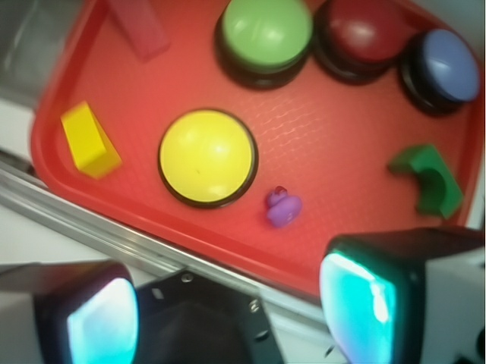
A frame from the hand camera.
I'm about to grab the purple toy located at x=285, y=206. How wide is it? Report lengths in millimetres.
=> Around 29 millimetres, I'd say.
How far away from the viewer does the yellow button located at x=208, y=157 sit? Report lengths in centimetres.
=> It's roughly 18.8 centimetres from the lens.
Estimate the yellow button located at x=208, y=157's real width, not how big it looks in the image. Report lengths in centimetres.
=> The yellow button located at x=208, y=157: about 7.5 centimetres.
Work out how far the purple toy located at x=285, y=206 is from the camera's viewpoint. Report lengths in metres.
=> About 0.207 metres from the camera.
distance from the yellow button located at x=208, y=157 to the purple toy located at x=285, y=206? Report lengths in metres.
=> The distance is about 0.076 metres.
